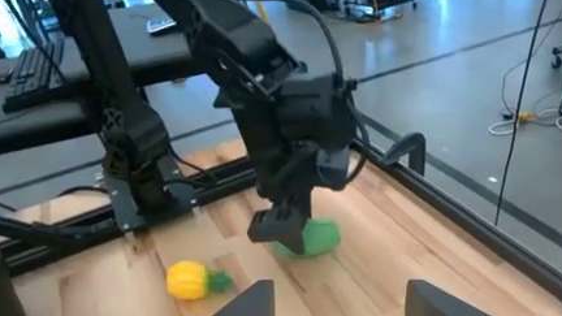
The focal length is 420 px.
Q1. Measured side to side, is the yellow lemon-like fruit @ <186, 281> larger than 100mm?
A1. No

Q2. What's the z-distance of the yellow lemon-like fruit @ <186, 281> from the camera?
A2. Approx. 515mm

